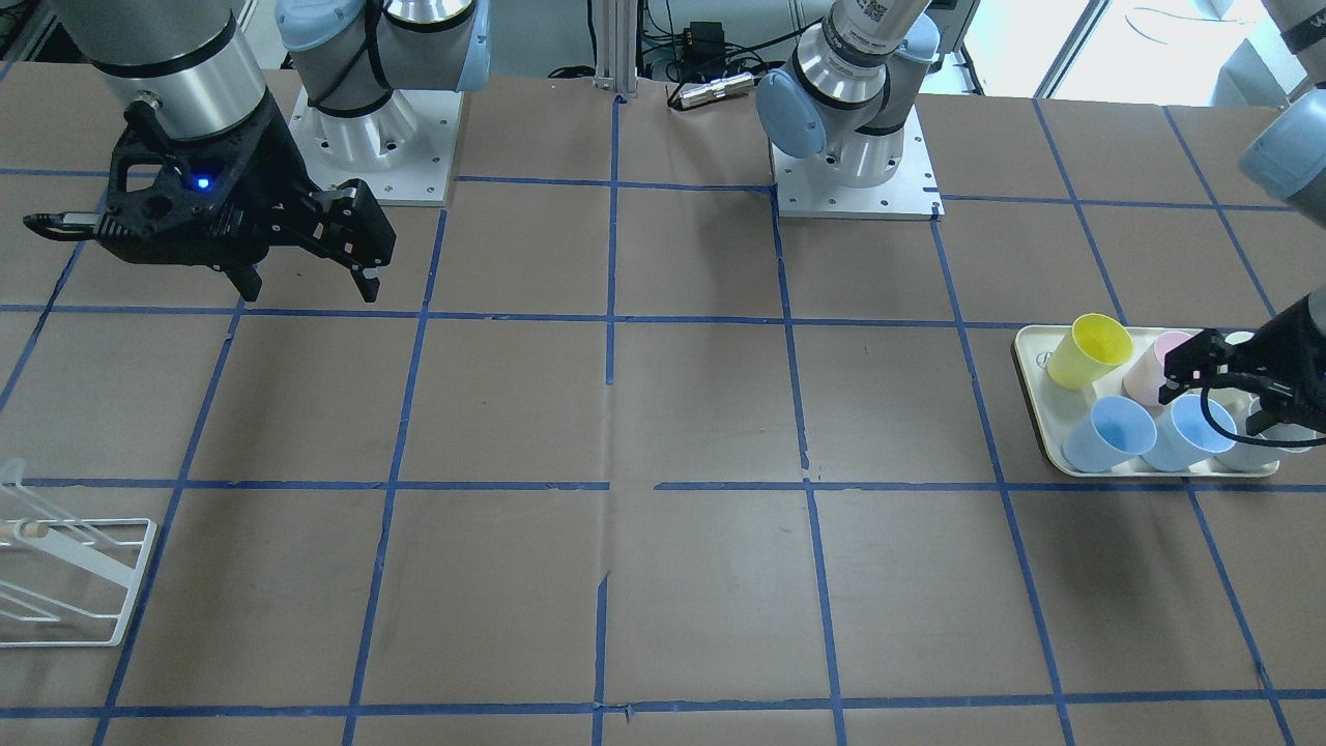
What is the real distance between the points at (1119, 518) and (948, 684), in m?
0.308
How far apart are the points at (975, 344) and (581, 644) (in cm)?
64.3
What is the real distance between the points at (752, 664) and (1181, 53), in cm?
296.5
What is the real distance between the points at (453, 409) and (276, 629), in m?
0.301
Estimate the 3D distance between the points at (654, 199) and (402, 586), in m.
0.639
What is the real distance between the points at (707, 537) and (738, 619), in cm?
9.6
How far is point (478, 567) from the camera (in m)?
0.797
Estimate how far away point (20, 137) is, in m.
1.088
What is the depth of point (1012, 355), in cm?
96.4
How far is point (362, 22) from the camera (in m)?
0.901
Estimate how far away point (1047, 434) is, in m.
0.909
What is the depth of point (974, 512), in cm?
86.0
